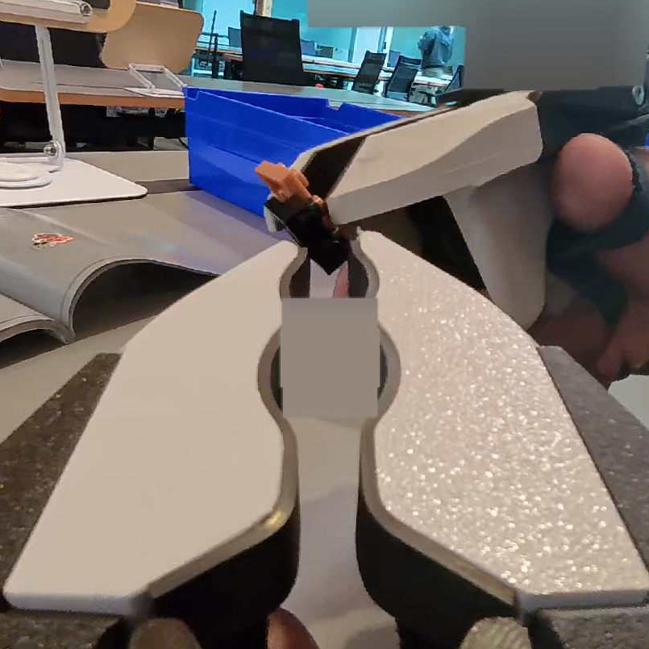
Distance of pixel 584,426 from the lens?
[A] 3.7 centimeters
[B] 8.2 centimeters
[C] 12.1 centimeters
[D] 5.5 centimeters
B
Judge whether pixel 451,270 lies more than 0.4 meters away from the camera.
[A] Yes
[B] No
B
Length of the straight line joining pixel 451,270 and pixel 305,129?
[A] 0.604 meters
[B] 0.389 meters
B
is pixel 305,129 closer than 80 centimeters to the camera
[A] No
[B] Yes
B
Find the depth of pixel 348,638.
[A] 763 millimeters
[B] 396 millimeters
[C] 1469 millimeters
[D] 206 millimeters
D
